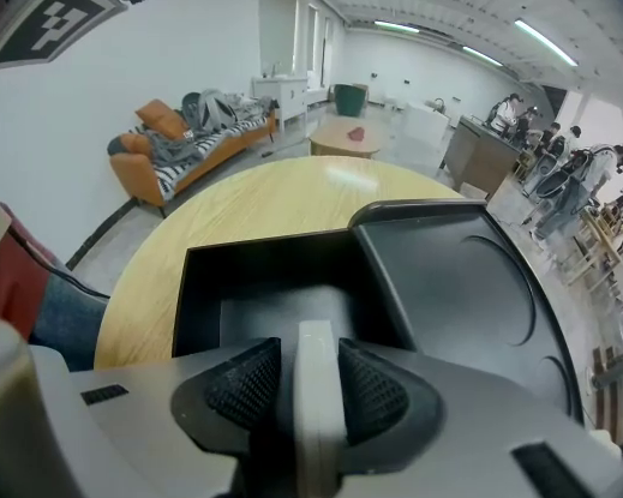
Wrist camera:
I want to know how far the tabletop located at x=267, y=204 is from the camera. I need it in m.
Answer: 0.23
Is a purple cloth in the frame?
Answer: nope
